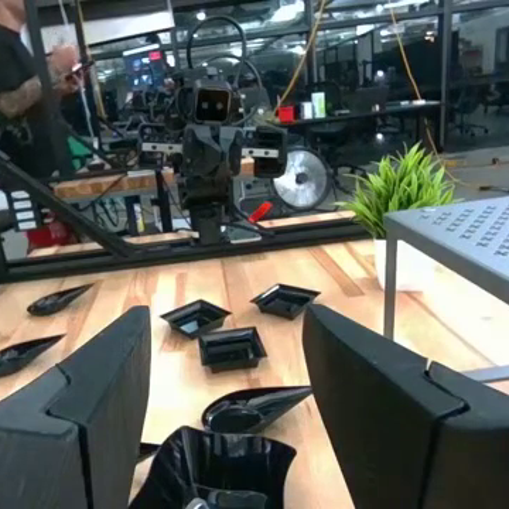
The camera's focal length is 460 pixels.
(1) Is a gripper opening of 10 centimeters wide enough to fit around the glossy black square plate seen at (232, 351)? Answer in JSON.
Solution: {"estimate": true}
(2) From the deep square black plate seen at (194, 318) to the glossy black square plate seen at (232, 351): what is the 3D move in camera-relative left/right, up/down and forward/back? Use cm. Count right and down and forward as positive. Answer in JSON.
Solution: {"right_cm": 3.8, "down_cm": 2.0, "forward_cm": -8.1}
